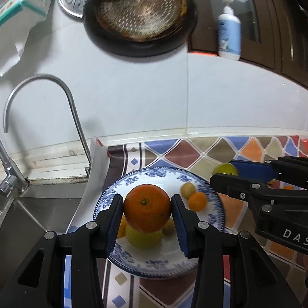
i need the depth for the yellow-green fruit at pixel (144, 239)
In centimetres, please. -> 15.9 centimeters
How far away from the viewer does the blue-patterned plate at pixel (160, 266) sit? In centimetres, please. -> 14.9 centimeters
The point at (126, 255) and the small pale round fruit at pixel (188, 190): how much farther off is the second one? In centimetres, please. -> 8.2 centimeters
Estimate the distance that separates the colourful tiled cloth at pixel (207, 154) and the blue-patterned plate at pixel (160, 266). In centimetres, please. -> 28.7 centimeters
